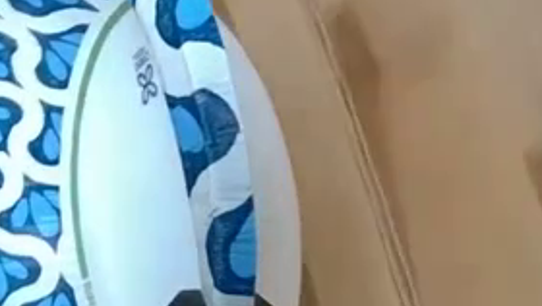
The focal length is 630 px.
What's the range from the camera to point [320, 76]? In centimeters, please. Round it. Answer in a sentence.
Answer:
The z-distance from the camera to point [320, 76] is 21 centimeters.
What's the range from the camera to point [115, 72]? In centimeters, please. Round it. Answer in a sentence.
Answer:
The z-distance from the camera to point [115, 72] is 17 centimeters.
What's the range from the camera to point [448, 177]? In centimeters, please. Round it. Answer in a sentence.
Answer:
The z-distance from the camera to point [448, 177] is 17 centimeters.
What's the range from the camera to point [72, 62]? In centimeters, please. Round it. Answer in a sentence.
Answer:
The z-distance from the camera to point [72, 62] is 18 centimeters.
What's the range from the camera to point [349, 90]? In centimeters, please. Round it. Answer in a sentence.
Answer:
The z-distance from the camera to point [349, 90] is 20 centimeters.
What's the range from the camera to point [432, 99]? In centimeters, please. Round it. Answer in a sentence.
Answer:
The z-distance from the camera to point [432, 99] is 17 centimeters.
